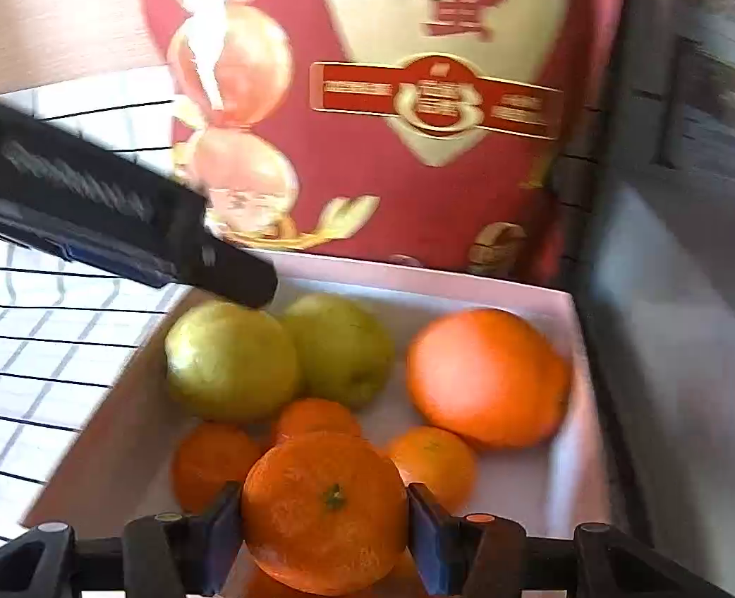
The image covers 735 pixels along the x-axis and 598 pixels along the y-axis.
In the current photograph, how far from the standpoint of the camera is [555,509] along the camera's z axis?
207mm

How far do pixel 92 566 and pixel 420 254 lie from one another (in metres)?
0.229

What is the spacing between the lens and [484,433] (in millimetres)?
222

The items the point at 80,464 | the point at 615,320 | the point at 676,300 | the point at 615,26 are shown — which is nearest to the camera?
the point at 80,464

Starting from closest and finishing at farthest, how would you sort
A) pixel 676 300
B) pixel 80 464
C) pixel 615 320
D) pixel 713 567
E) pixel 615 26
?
1. pixel 713 567
2. pixel 80 464
3. pixel 676 300
4. pixel 615 26
5. pixel 615 320

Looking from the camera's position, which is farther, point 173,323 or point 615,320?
point 615,320

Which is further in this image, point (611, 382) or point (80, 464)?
point (611, 382)

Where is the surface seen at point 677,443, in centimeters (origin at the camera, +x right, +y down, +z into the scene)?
(12.8, 5.3, 18.2)

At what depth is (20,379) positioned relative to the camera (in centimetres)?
28.9

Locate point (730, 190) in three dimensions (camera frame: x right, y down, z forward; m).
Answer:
(0.213, -0.071, 0.252)

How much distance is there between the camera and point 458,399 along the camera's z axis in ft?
0.739

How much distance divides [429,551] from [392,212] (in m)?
0.196

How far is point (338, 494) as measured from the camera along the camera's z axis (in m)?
0.113

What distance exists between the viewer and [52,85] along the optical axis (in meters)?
0.353

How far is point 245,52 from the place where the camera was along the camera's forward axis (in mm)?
248

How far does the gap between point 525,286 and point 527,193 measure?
49 millimetres

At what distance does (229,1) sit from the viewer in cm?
23.6

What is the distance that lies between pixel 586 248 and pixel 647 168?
6.4 centimetres

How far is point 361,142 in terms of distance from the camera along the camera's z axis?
25.5 centimetres

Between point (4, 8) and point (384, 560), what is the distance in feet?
1.594

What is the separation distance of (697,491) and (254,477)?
0.520 ft

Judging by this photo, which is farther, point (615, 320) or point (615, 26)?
point (615, 320)

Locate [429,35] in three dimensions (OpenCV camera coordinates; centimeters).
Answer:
(3.0, -12.2, 22.1)
